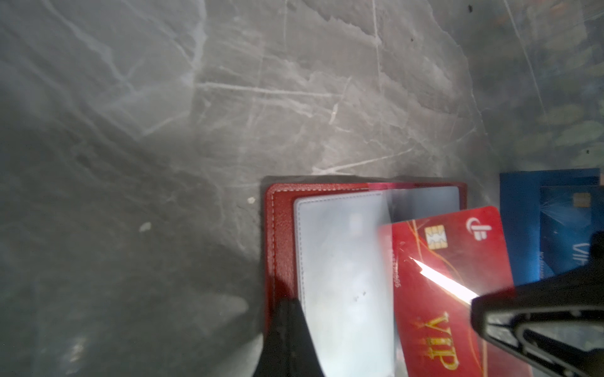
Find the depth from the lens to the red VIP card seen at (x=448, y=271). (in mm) Seen from the camera, the red VIP card seen at (x=448, y=271) lies at a depth of 110 mm.
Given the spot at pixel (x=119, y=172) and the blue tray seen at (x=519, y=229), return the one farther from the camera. Between the spot at pixel (x=119, y=172) and the blue tray seen at (x=519, y=229), the one lying at greater depth is the blue tray seen at (x=519, y=229).
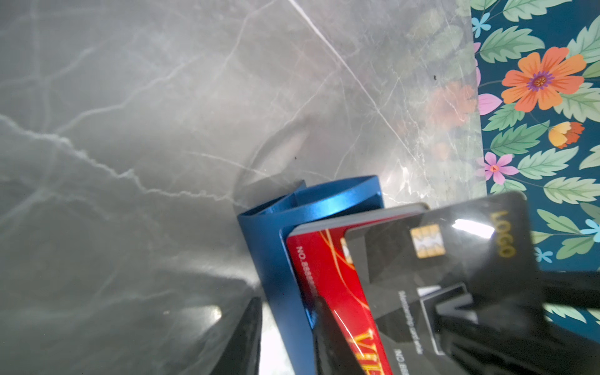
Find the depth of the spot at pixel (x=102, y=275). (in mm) Seen from the camera, the spot at pixel (x=102, y=275) lies at a depth of 67 mm.
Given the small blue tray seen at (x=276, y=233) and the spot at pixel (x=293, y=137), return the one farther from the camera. Between the small blue tray seen at (x=276, y=233) and the spot at pixel (x=293, y=137), the one lying at greater depth is the spot at pixel (x=293, y=137).
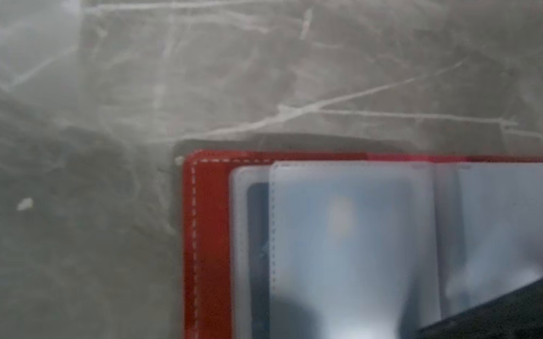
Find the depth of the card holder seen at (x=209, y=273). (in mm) Seen from the camera, the card holder seen at (x=209, y=273) lies at a depth of 113 mm.
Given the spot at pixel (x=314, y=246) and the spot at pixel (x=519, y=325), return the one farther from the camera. Between the spot at pixel (x=314, y=246) and the spot at pixel (x=519, y=325), the one lying at greater depth is the spot at pixel (x=314, y=246).
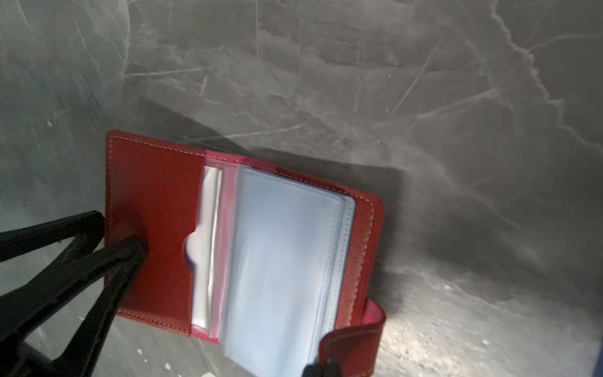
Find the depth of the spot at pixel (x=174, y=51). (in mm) Seen from the camera, the spot at pixel (x=174, y=51) lies at a depth of 186 mm.
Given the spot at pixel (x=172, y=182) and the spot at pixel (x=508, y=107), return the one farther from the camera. Between the spot at pixel (x=172, y=182) and the spot at pixel (x=508, y=107), the one lying at greater depth is the spot at pixel (x=172, y=182).
